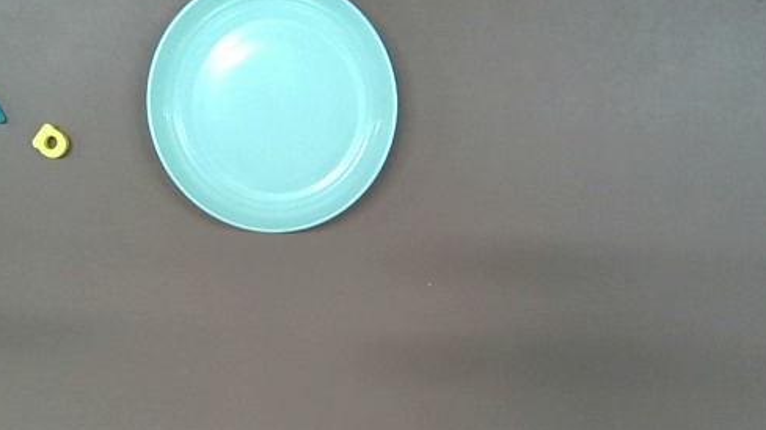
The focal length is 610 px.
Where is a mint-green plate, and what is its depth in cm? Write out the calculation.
Pixel: (273, 93)
Edge pixels: (148, 102), (396, 102)
Apparent size = 396 - 148 = 248 px
True size ~ 19.7 cm
Depth = focal length * true size / apparent size = 610 * 19.7 / 248 = 48.5 cm
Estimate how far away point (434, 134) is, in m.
0.513
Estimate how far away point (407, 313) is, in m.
0.559
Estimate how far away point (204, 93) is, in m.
0.496
